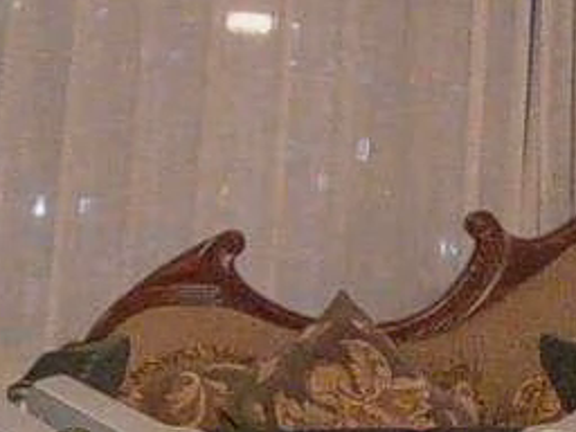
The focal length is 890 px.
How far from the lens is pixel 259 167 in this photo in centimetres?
255.8

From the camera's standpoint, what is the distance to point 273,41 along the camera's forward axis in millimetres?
2543

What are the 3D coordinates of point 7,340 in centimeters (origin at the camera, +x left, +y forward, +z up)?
(78.7, 252.8, -34.8)

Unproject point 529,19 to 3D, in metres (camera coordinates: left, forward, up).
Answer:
(-0.727, 2.627, 0.592)

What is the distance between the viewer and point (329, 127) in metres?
2.57

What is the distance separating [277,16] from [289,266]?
2.371 ft

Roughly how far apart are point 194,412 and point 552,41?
5.405ft

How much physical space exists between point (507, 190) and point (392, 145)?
37.1 centimetres

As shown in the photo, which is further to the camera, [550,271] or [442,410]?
[550,271]

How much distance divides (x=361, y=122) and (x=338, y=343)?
1.03 m

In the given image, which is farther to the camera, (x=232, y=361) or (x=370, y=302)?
(x=370, y=302)

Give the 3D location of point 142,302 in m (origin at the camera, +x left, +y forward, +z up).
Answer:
(0.314, 1.948, -0.186)

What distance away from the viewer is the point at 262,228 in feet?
8.35

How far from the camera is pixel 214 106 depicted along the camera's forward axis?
2539mm

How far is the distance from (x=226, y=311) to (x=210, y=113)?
0.79 meters

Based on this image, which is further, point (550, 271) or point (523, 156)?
point (523, 156)

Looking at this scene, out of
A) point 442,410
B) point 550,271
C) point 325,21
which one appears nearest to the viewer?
point 442,410

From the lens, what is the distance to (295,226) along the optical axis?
2.58m

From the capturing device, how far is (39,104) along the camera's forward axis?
8.220 feet

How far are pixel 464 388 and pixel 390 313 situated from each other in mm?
794

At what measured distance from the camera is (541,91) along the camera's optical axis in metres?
2.65

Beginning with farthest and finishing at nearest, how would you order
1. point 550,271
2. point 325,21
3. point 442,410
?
1. point 325,21
2. point 550,271
3. point 442,410

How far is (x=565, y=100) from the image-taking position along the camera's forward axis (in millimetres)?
2661
